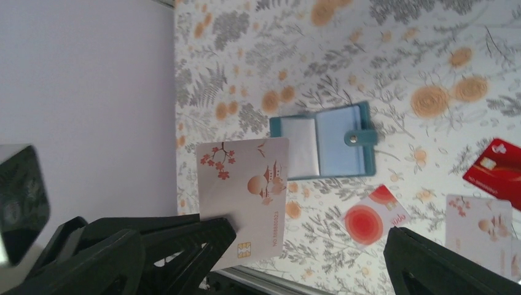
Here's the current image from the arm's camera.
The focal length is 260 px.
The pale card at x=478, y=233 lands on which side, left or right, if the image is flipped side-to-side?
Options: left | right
left

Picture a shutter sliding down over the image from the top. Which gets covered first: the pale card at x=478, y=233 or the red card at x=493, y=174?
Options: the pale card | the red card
the red card

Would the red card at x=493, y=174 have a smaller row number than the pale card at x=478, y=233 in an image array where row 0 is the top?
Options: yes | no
yes

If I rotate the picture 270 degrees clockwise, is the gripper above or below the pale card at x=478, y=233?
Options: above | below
below

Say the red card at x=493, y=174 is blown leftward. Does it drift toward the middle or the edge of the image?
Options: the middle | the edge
the middle

